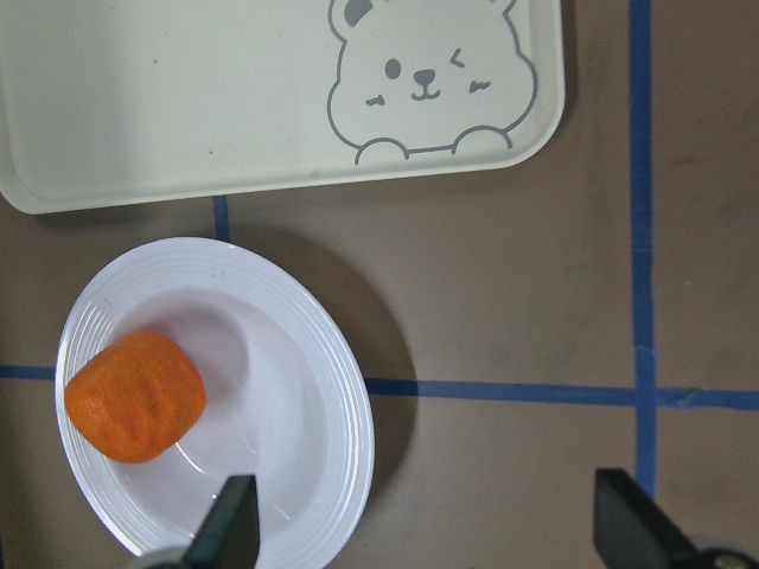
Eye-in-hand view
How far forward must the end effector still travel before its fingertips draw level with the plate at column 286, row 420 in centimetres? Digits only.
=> 18.0
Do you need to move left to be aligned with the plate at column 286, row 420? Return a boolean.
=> true
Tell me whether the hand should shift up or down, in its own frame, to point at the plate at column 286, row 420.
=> down
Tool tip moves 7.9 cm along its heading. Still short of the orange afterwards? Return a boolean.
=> true
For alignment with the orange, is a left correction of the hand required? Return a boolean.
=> true
